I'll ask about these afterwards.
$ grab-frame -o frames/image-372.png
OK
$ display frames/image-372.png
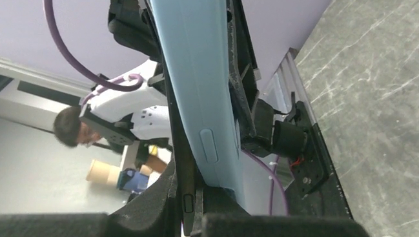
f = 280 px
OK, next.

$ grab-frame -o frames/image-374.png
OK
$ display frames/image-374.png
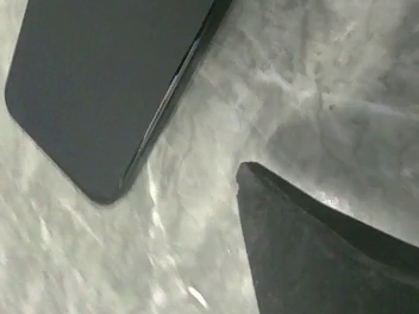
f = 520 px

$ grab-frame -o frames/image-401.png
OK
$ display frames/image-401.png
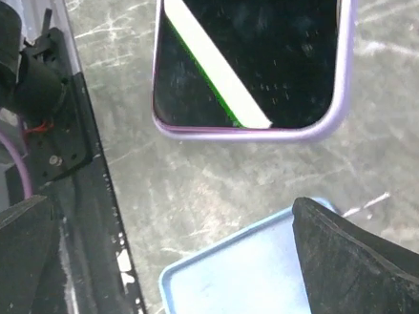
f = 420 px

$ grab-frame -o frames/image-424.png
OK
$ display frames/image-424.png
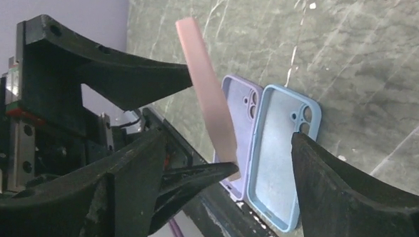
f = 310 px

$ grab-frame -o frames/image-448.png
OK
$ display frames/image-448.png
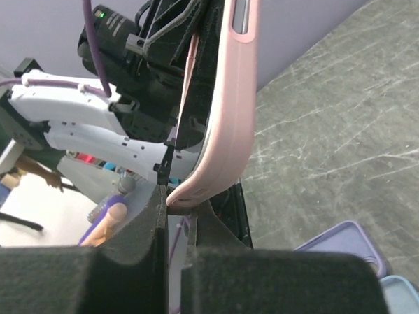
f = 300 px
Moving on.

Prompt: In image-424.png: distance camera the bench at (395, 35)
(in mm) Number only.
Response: 215

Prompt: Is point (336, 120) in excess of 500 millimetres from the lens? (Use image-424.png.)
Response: No

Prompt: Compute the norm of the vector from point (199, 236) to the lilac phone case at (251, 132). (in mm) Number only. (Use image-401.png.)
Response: 221

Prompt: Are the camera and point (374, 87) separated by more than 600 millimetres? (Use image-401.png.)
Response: No

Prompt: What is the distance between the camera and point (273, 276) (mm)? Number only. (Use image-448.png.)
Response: 33

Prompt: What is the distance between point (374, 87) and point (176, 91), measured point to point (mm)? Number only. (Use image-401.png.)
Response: 228

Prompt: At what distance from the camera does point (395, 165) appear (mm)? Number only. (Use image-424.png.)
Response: 231

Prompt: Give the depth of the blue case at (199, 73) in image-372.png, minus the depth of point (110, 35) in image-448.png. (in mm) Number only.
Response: -202

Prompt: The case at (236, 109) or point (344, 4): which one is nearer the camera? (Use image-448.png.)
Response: case at (236, 109)

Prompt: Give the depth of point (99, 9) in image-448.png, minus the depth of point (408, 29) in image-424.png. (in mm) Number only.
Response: 73

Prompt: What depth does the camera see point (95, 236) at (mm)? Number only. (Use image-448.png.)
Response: 850

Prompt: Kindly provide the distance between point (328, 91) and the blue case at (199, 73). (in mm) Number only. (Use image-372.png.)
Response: 495

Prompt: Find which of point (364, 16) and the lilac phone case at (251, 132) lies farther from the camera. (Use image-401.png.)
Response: point (364, 16)

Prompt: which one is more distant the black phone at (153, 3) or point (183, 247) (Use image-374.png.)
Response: point (183, 247)

